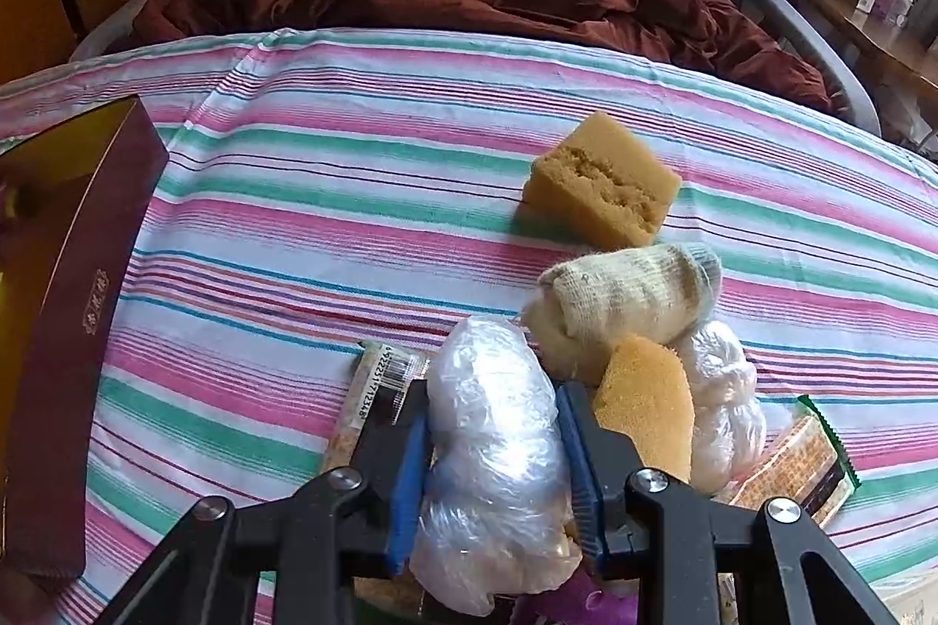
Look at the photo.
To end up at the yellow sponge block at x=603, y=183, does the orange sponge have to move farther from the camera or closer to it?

Farther

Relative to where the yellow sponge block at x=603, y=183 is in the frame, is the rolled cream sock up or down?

Down

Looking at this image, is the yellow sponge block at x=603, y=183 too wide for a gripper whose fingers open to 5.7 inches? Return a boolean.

False

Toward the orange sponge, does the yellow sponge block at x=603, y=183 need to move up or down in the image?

Down

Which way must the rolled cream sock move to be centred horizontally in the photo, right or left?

Left

